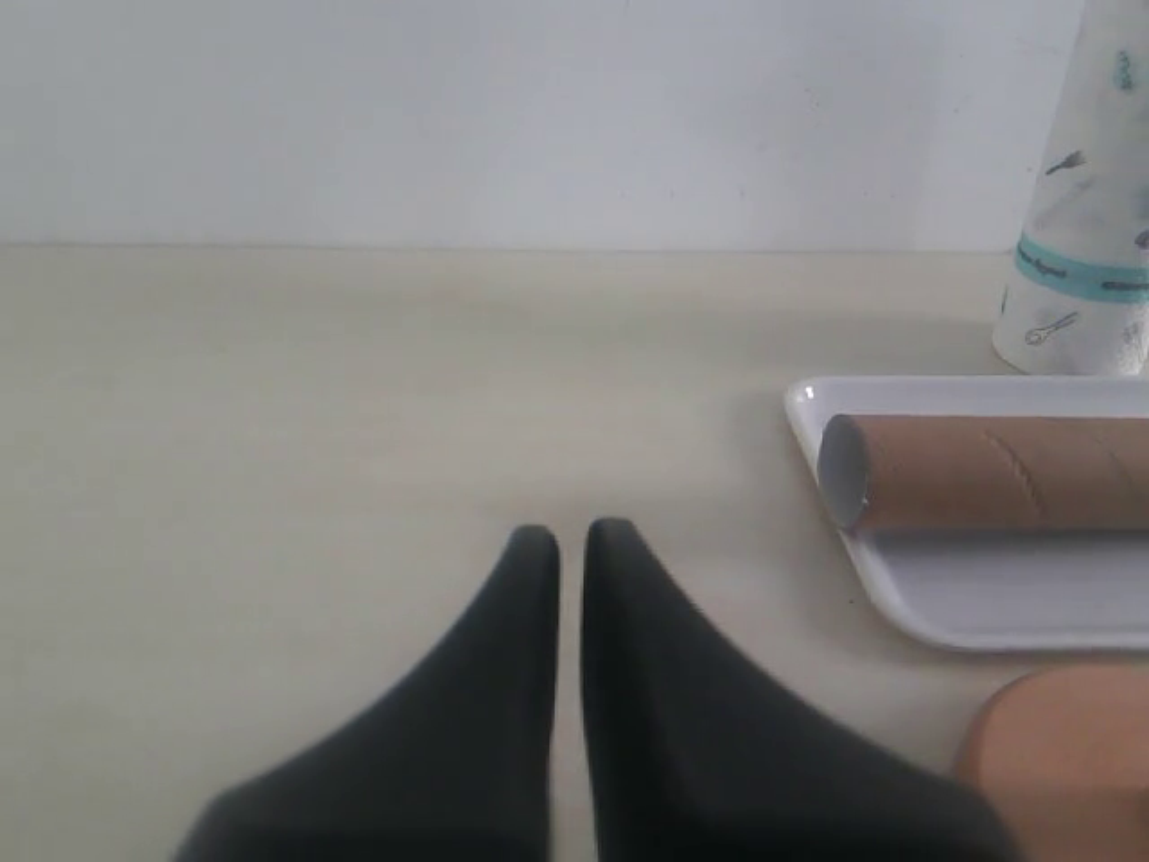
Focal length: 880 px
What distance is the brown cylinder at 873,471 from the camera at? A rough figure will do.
approx. 38 centimeters
